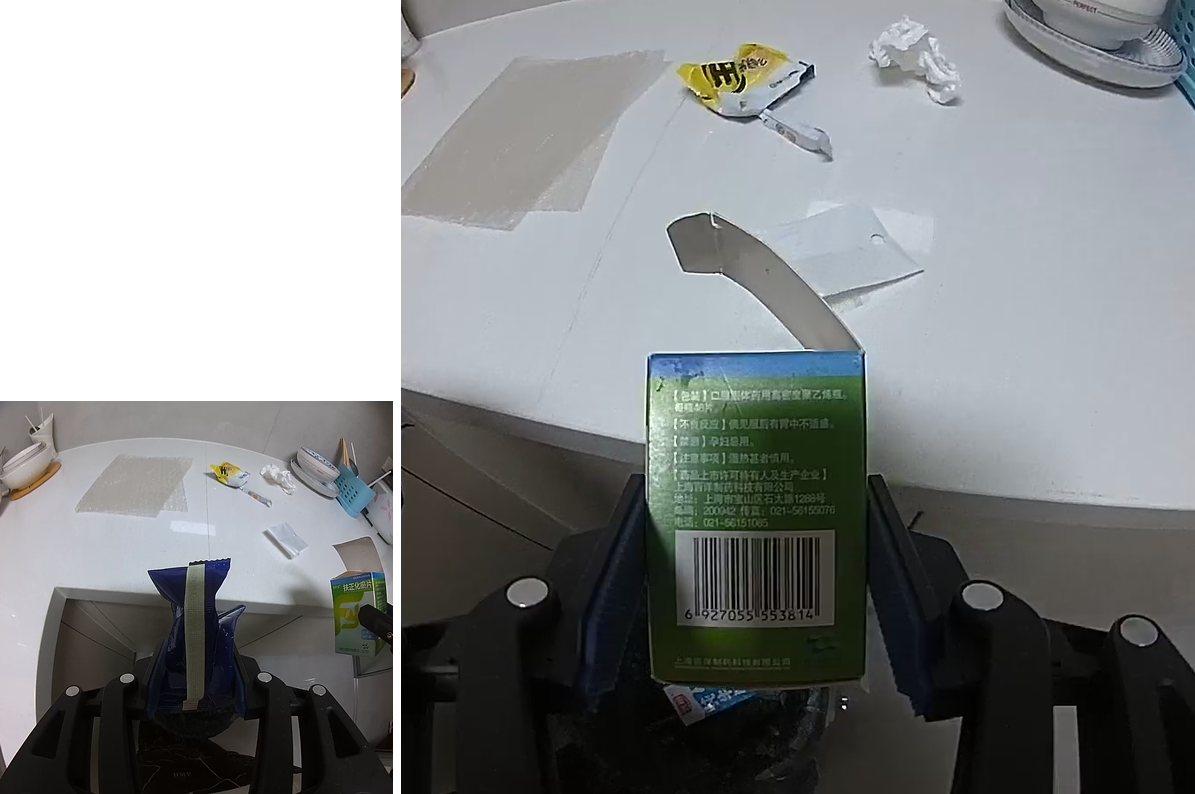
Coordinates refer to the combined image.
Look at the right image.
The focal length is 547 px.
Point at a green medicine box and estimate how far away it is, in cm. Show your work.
Position in the image: (757, 480)
Edge pixels: (646, 451), (867, 449)
Span in the image = sqrt((867 - 646)^2 + (451 - 449)^2) = 221 px
Real span ≈ 4.5 cm
Depth = focal length * real span / span in the image = 547 * 4.5 / 221 = 11.1 cm
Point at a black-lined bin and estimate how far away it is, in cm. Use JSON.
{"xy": [740, 763], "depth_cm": 45.4}
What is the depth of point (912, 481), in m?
0.225
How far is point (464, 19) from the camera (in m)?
0.601
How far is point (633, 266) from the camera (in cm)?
30.5
